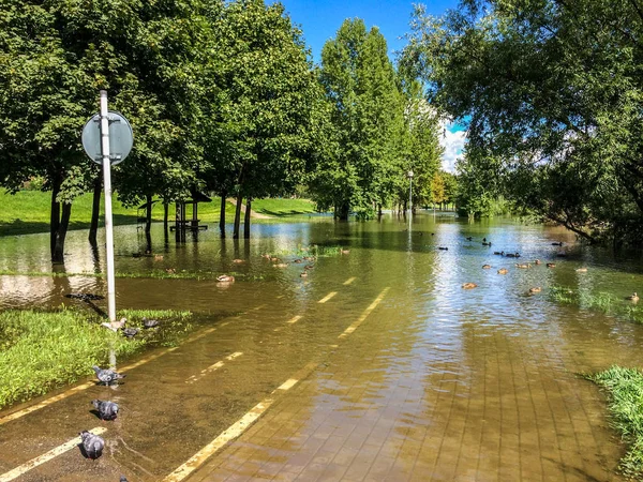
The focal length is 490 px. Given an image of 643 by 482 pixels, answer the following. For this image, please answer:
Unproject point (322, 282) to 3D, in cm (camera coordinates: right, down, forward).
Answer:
(2, 126, 1510)

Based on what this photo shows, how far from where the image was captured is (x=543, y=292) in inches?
535

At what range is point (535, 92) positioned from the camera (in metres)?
19.1

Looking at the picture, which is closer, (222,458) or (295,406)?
(222,458)

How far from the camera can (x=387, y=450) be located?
4.55 metres

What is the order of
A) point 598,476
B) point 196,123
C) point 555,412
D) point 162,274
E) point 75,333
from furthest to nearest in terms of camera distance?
point 196,123 → point 162,274 → point 75,333 → point 555,412 → point 598,476

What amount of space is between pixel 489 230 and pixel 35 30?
128 feet

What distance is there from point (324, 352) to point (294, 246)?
1941 cm

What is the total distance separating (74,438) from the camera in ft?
15.4

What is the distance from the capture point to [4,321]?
897 cm

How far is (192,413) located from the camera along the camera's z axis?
5.28m

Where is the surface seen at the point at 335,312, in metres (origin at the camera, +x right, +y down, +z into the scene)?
(0.32, 1.56, 10.83)

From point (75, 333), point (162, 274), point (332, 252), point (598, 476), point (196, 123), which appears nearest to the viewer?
point (598, 476)

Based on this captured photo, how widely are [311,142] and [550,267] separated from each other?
14.7m

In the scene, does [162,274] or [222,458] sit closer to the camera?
[222,458]

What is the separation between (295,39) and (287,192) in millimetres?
9930

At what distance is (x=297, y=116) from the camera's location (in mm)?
28219

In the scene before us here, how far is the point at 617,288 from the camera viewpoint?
14484 mm

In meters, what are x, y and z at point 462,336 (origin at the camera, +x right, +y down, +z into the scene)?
(2.52, 1.71, 8.80)

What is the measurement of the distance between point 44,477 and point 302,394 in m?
2.79

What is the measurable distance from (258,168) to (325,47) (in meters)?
24.0

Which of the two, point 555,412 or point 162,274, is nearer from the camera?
point 555,412

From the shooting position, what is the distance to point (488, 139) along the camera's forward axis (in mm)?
21875
